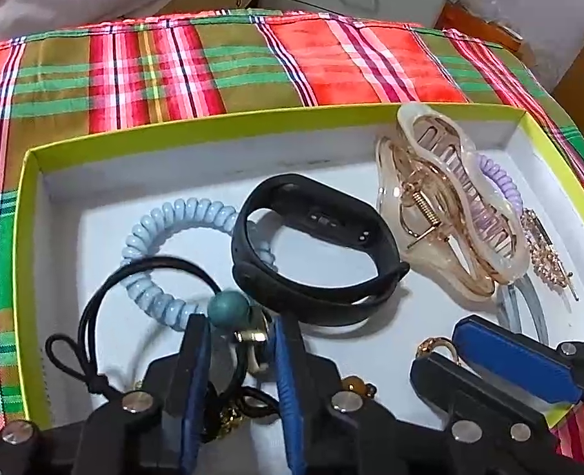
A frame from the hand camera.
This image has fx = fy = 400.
Find the real distance, not the image one, between the spot at pixel 444,435 and the spot at pixel 30,101.
1: 101 mm
2: 216 mm
Answer:
2
How far back from the lens is the spot at pixel 273,428?
1: 122 mm
2: 67 mm
Answer:
1
closer one? the spot at pixel 444,435 / the spot at pixel 328,272
1: the spot at pixel 328,272
2: the spot at pixel 444,435
Answer:
2
What's the distance to the spot at pixel 30,101 from the camera position?
1: 17 mm
2: 160 mm
3: 36 mm
4: 76 mm
Answer:
2
Which object, the spot at pixel 75,60 or the spot at pixel 116,149, has more distance to the camera?
1: the spot at pixel 116,149
2: the spot at pixel 75,60
Answer:
2
Camera distance of the spot at pixel 508,363?
1: 133 mm
2: 268 mm
3: 540 mm
Answer:
1
Give the 3D distance separating the spot at pixel 75,60 and the spot at pixel 273,428.
1: 120 mm
2: 210 mm
3: 69 mm
4: 367 mm
Answer:
2
I want to know how far the spot at pixel 328,272 is from the spot at pixel 508,363.
1: 50 mm
2: 82 mm
Answer:
2
